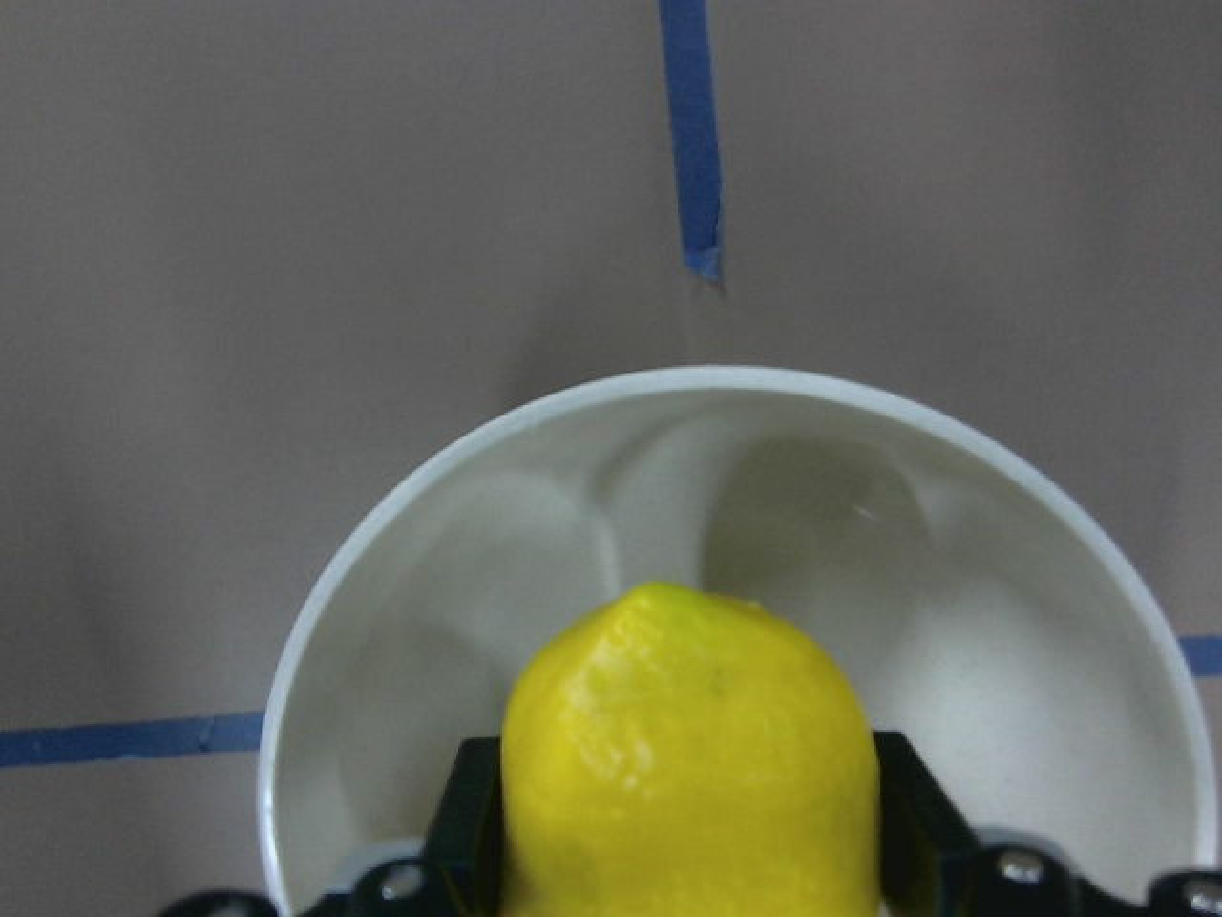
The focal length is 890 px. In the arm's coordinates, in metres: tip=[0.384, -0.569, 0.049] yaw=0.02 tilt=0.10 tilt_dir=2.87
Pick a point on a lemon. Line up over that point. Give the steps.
Lemon: at (690, 765)
Where the gripper would land: (680, 778)
Offset right in the image ≈ 0.002 m
Offset up in the image ≈ 0.014 m
Image right, in the arm's axes = (cos(yaw), sin(yaw)) = (cos(0.02), sin(0.02)) = (1.000, 0.020)
Image up, in the arm's axes = (-sin(yaw), cos(yaw)) = (-0.020, 1.000)
Move = offset right * image right + offset up * image up = 0.002 * (1.000, 0.020) + 0.014 * (-0.020, 1.000) = (0.002, 0.014) m
Goal = tip + move = (0.384, -0.569) + (0.002, 0.014) = (0.386, -0.555) m
Distance to move = sqrt(0.002^2 + 0.014^2) = 0.014 m
Already lined up (within 0.02 m)? 0.014 < 0.02, so yes
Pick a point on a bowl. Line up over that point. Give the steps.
Bowl: at (990, 625)
Where the gripper would land: (680, 778)
Offset right in the image ≈ 0.065 m
Offset up in the image ≈ 0.018 m
Image right, in the arm's axes = (cos(yaw), sin(yaw)) = (cos(0.02), sin(0.02)) = (1.000, 0.020)
Image up, in the arm's axes = (-sin(yaw), cos(yaw)) = (-0.020, 1.000)
Move = offset right * image right + offset up * image up = 0.065 * (1.000, 0.020) + 0.018 * (-0.020, 1.000) = (0.065, 0.019) m
Goal = tip + move = (0.384, -0.569) + (0.065, 0.019) = (0.449, -0.550) m
Distance to move = sqrt(0.065^2 + 0.019^2) = 0.068 m
Already lined up (within 0.02 m)? 0.068 >= 0.02, so no
